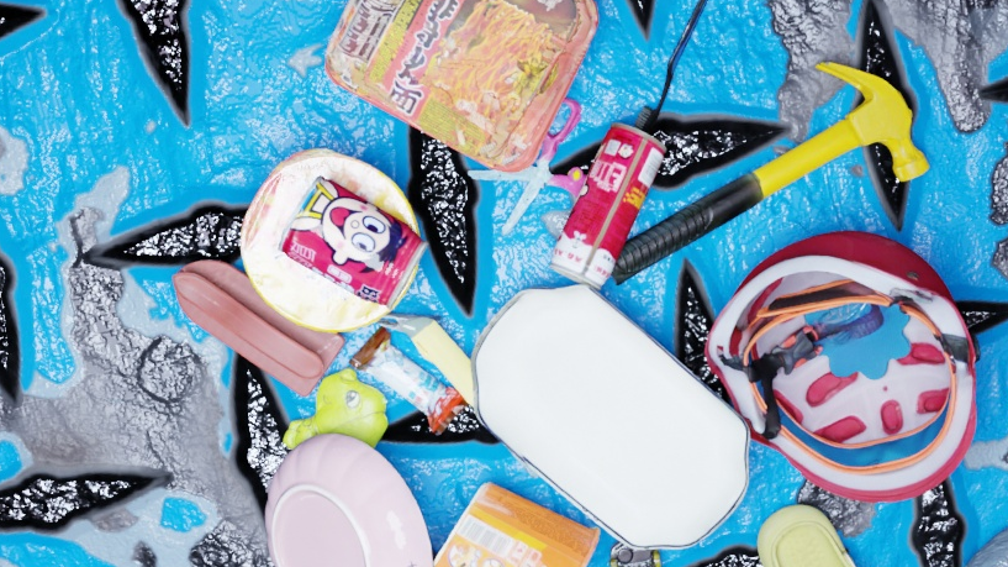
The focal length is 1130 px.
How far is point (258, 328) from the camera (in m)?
0.93
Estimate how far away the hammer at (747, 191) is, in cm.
99.9
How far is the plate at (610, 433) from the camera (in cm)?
98.7
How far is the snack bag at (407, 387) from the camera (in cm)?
100.4
